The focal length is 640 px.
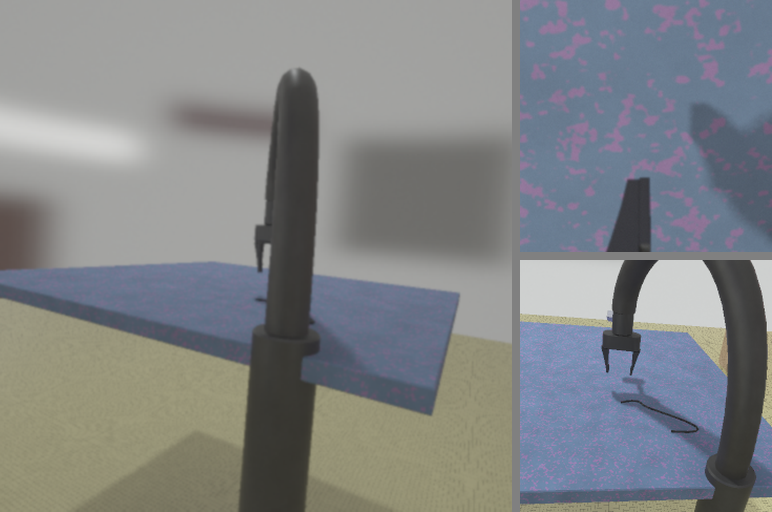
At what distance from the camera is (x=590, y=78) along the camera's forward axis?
19.8 centimetres

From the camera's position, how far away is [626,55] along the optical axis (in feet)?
0.63

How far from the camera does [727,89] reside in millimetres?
200

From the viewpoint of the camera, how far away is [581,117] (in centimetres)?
20.7

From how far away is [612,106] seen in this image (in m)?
0.20

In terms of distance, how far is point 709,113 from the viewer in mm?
206

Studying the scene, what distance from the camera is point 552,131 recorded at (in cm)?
21.0

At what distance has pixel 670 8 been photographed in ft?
0.60

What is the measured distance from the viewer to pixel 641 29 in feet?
0.62
